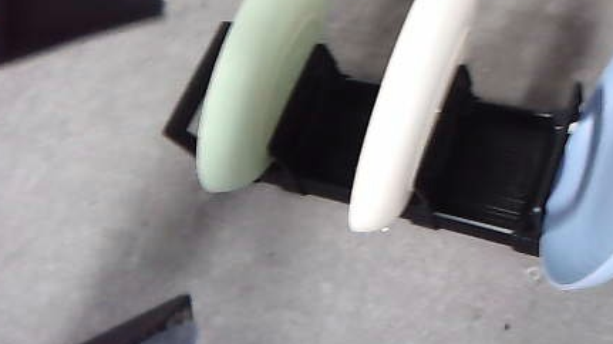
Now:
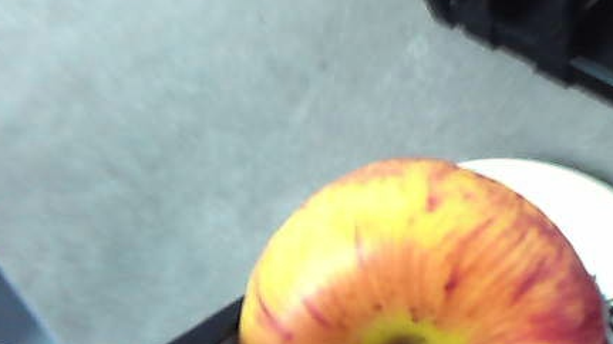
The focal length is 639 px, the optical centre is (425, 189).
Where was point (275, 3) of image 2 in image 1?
[101, 189]
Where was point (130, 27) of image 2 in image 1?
out of view
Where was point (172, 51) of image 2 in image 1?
[31, 243]
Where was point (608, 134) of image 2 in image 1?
[332, 218]
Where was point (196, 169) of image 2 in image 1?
[68, 323]
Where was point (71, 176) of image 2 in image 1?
out of view
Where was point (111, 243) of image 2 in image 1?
out of view
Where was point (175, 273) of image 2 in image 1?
out of view
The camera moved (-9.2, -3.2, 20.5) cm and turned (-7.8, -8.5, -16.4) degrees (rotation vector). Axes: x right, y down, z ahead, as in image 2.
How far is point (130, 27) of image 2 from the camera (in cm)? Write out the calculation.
Match in image 1: out of view, so can't triangulate
Depth ≈ 50.5 cm
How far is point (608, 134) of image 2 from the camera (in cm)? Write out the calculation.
Match in image 1: (332, 218)
Lens distortion: small
With the camera's turn undone = (332, 218) rotated by (7.8, 8.5, 16.4) degrees = (434, 118)
Parallax in x = 434 - 608 = -174 px
Pixels from centre = 434 - 425 = 9 px
Depth = (focal length * move right - pixels from centre * move ahead) / parallax = (639 * (-9.2) - 9 * 20.5) / (-174) = (-5878.8 - 184.5) / (-174) = -6063.3 / (-174) = 34.8 cm
